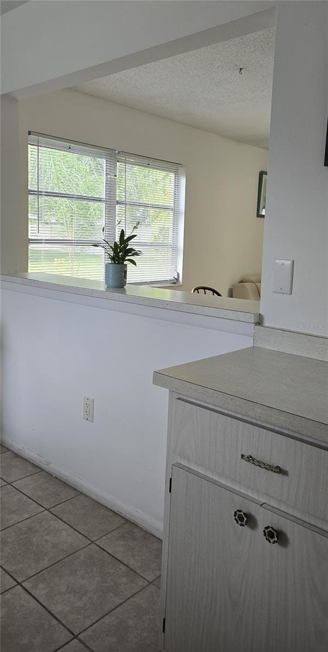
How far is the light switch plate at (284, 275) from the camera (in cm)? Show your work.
Opposite edges: (283, 259), (281, 294)
Real size ≈ 11.1 cm
Apparent size = √((283 - 281)² + (294 - 259)²) = 35 px
Focal length ≈ 520 px
Distance = focal length × real size / apparent size = 520 × 11.1 / 35 = 164.9 cm
